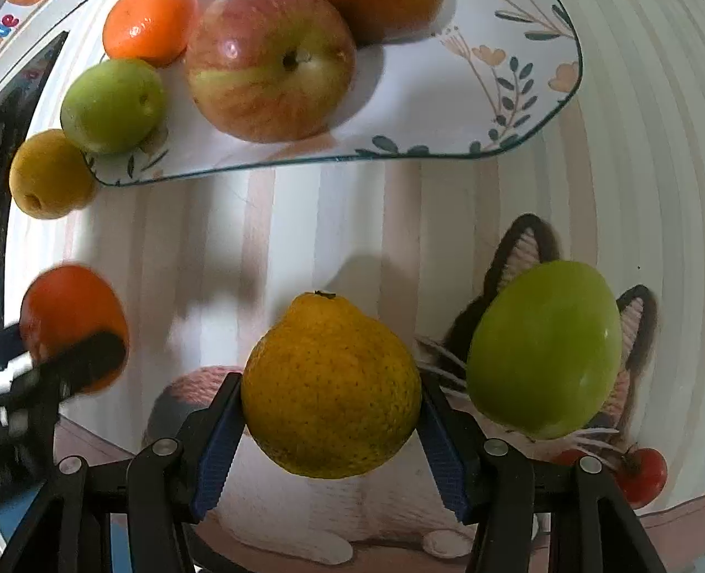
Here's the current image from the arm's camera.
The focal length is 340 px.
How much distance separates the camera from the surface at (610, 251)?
12.0 cm.

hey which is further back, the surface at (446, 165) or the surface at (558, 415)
The surface at (446, 165).

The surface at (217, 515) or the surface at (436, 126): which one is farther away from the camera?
The surface at (217, 515).

